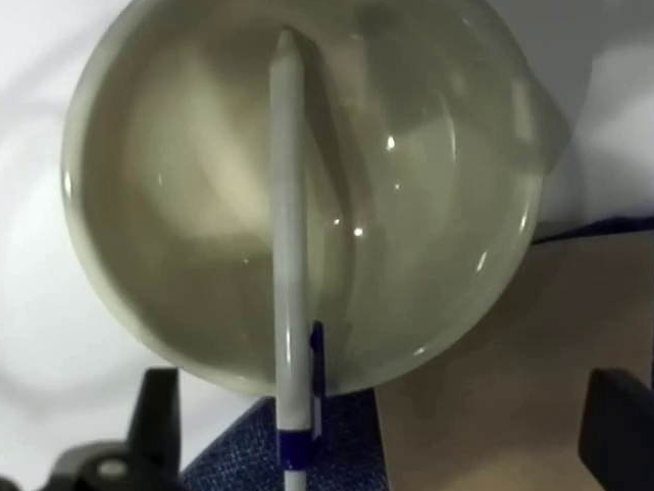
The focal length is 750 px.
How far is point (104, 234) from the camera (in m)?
0.190
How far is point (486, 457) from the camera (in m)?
0.280
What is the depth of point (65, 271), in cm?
27.6
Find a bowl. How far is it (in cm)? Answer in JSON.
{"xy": [424, 139], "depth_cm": 22.2}
